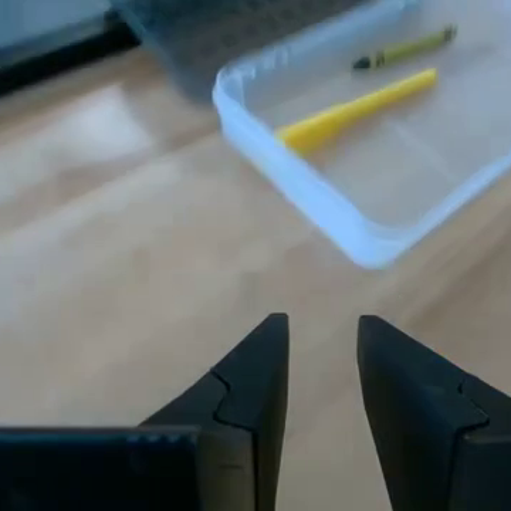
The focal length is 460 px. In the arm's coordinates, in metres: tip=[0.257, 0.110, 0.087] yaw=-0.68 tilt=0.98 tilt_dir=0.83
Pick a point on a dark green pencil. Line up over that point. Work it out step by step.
Dark green pencil: at (402, 50)
Going straight down, the gripper lands at: (294, 440)
Gap right in the image ≈ 0.072 m
Gap up in the image ≈ 0.245 m
Image right, in the arm's axes = (cos(yaw), sin(yaw)) = (cos(-0.68), sin(-0.68)) = (0.778, -0.629)
Image up, in the arm's axes = (-sin(yaw), cos(yaw)) = (0.629, 0.778)
Move = gap right · image right + gap up · image up = 0.072 · (0.778, -0.629) + 0.245 · (0.629, 0.778) = (0.210, 0.145) m
Goal = tip + move = (0.257, 0.110) + (0.210, 0.145) = (0.467, 0.255) m
Length of the move = √(0.210² + 0.145²) = 0.255 m
Lined up to begin with (within 0.02 m)? 0.255 ≥ 0.02, so no
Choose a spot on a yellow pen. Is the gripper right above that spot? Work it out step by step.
Yellow pen: at (356, 111)
Going straight down, the gripper lands at: (294, 440)
Gap right in the image ≈ 0.036 m
Gap up in the image ≈ 0.182 m
Image right, in the arm's axes = (cos(yaw), sin(yaw)) = (cos(-0.68), sin(-0.68)) = (0.778, -0.629)
Image up, in the arm's axes = (-sin(yaw), cos(yaw)) = (0.629, 0.778)
Move = gap right · image right + gap up · image up = 0.036 · (0.778, -0.629) + 0.182 · (0.629, 0.778) = (0.142, 0.119) m
Goal = tip + move = (0.257, 0.110) + (0.142, 0.119) = (0.399, 0.229) m
Length of the move = √(0.142² + 0.119²) = 0.185 m
Lined up (within 0.02 m)? 0.185 ≥ 0.02, so no
